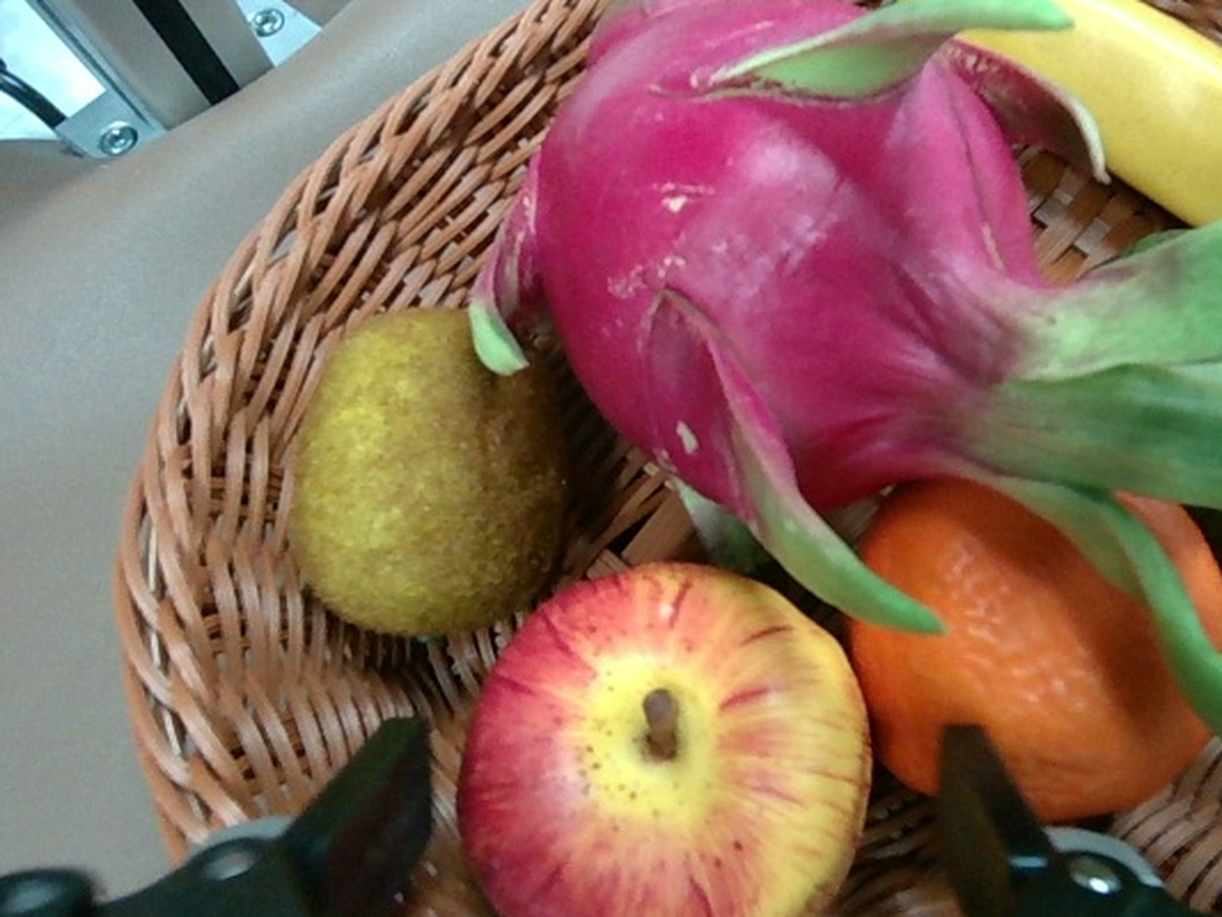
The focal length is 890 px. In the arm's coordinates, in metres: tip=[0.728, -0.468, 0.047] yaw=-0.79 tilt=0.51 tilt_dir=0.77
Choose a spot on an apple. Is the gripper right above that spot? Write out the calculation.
Apple: pixel (663, 764)
Where the gripper would land: (685, 779)
Error right in the picture ≈ -0.002 m
Error up in the picture ≈ 0.001 m
Picture right, in the arm's axes = (cos(yaw), sin(yaw)) = (cos(-0.79), sin(-0.79)) = (0.704, -0.710)
Picture up, in the arm's axes = (-sin(yaw), cos(yaw)) = (0.710, 0.704)
Move = error right × picture right + error up × picture up = -0.002 × (0.704, -0.710) + 0.001 × (0.710, 0.704) = (-0.001, 0.002) m
New position = tip + move = (0.728, -0.468) + (-0.001, 0.002) = (0.727, -0.466) m
Distance to move = √((-0.001)² + 0.002²) = 0.002 m
Lined up (within 0.02 m)? 0.002 < 0.02, so yes
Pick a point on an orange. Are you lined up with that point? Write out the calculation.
Orange: pixel (1032, 640)
Where the gripper would land: (685, 779)
Error right in the picture ≈ 0.059 m
Error up in the picture ≈ 0.018 m
Picture right, in the arm's axes = (cos(yaw), sin(yaw)) = (cos(-0.79), sin(-0.79)) = (0.704, -0.710)
Picture up, in the arm's axes = (-sin(yaw), cos(yaw)) = (0.710, 0.704)
Move = error right × picture right + error up × picture up = 0.059 × (0.704, -0.710) + 0.018 × (0.710, 0.704) = (0.054, -0.029) m
New position = tip + move = (0.728, -0.468) + (0.054, -0.029) = (0.782, -0.497) m
Distance to move = √(0.054² + (-0.029)²) = 0.061 m
Lined up (within 0.02 m)? 0.061 ≥ 0.02, so no
